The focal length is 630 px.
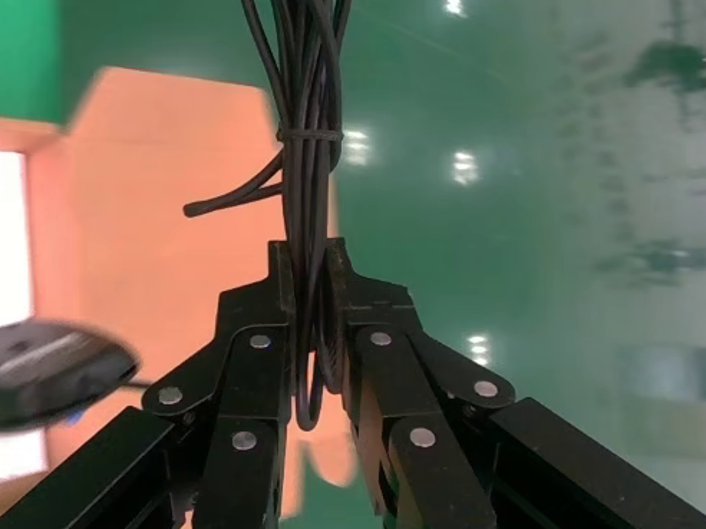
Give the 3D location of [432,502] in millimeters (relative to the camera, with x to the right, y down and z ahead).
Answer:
(10, 29, 80)

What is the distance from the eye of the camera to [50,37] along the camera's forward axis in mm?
420

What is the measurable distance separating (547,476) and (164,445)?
0.181ft

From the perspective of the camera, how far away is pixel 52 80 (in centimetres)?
41.8

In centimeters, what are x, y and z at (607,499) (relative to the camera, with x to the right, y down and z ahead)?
(3.2, 3.0, 8.4)

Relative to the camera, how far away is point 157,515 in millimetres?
91

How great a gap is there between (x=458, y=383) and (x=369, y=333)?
20 millimetres

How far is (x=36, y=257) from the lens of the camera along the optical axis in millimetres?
388

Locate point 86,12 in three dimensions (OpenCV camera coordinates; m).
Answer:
(-0.203, -0.194, 0.452)

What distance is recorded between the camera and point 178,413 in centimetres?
9.6

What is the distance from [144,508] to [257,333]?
4.0cm

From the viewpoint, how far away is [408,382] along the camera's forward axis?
10.5 cm

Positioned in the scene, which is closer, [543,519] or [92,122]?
[543,519]

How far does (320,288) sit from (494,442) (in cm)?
6.0

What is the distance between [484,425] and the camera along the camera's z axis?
0.10 m

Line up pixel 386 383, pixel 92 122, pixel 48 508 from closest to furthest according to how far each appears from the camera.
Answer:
1. pixel 48 508
2. pixel 386 383
3. pixel 92 122

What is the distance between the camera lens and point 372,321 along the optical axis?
124 mm

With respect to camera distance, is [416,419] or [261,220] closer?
[416,419]

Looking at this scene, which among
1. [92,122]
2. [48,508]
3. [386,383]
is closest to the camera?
[48,508]

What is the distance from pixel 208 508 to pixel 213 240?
0.39 meters

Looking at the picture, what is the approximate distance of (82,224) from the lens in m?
0.39

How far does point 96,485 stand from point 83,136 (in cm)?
36.4

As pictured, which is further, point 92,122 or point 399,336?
point 92,122
